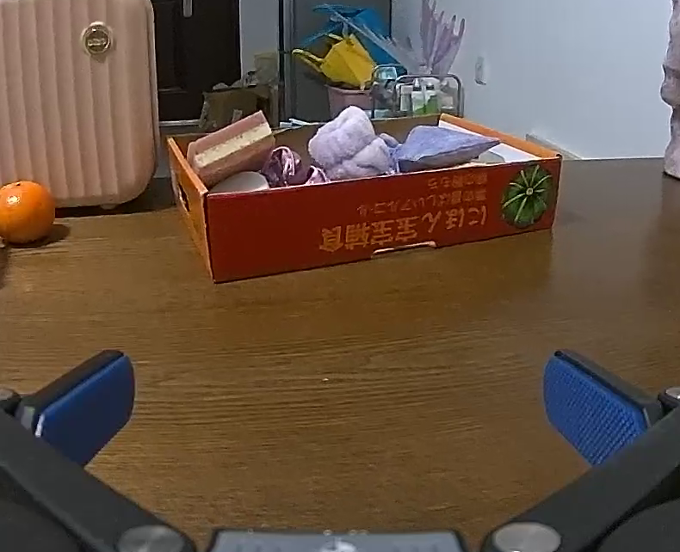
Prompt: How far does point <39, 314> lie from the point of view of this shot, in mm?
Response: 432 millimeters

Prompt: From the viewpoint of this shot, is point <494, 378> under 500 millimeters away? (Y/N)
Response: Y

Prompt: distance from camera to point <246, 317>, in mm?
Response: 438 millimeters

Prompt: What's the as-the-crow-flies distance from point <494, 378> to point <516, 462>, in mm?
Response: 75 millimeters

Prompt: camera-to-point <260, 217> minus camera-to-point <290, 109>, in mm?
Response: -2778 millimeters

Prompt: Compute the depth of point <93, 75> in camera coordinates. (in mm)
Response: 565 millimeters

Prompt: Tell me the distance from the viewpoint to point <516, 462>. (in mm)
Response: 299 millimeters

